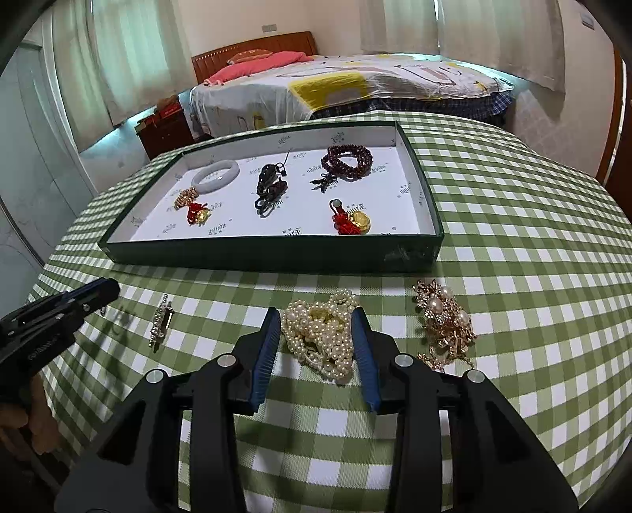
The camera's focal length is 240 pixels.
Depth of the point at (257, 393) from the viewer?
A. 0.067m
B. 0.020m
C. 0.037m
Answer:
A
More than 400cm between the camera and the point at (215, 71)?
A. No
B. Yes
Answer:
A
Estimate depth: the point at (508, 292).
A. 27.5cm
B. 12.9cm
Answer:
B
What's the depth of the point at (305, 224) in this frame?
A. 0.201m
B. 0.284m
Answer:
A
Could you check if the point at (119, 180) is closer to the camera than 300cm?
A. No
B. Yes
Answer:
B
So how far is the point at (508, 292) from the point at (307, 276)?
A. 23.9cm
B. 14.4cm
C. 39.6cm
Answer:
B
